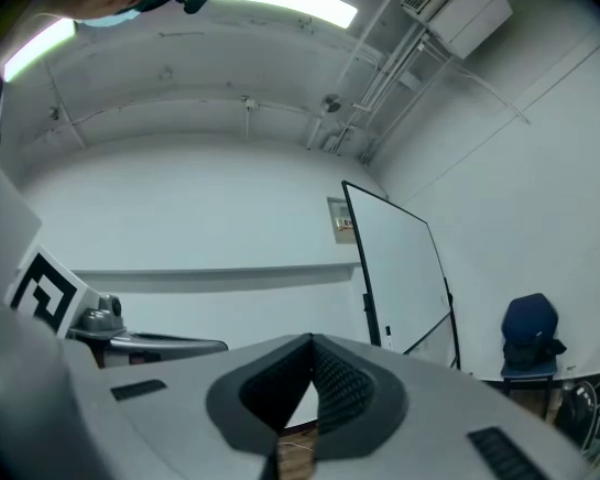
Quick one: depth of the spot at x=177, y=157? Measure in feet. Leave out the unit. 4.7
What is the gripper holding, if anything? The gripper does not appear to be holding anything.
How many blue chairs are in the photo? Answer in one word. One
From the camera's point of view, which is nearer: the spot at x=410, y=326 or the spot at x=328, y=272? spot at x=410, y=326
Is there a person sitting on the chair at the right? No, nobody is sitting on the chair.
i need the depth for the spot at x=326, y=317
Measure in feet. Leave out the unit. 4.6
Depth to the whiteboard located at x=401, y=279, please. Measure in feet. Leave out the unit. 2.5
